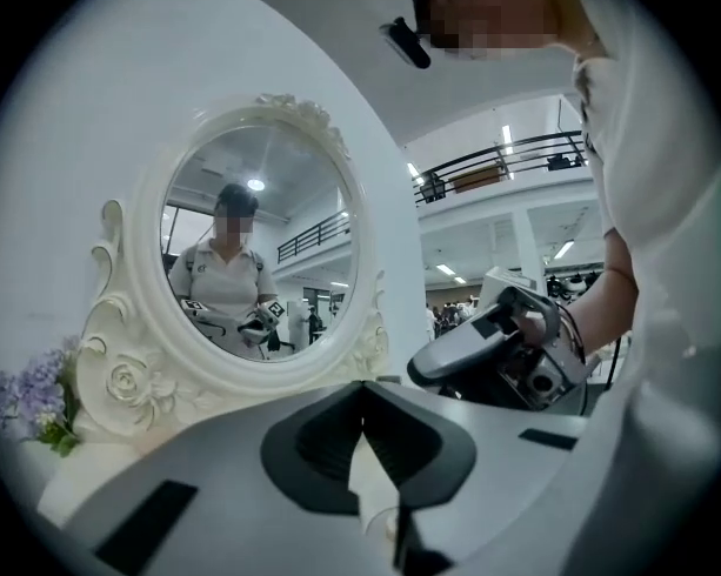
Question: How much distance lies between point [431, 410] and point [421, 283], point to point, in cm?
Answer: roughly 91 cm

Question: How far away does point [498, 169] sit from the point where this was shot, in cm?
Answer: roughly 234 cm

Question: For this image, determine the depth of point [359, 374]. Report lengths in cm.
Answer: roughly 43 cm

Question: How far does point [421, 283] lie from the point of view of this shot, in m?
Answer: roughly 0.92 m

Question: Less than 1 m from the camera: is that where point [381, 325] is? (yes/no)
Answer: yes

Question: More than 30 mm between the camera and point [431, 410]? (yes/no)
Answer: yes

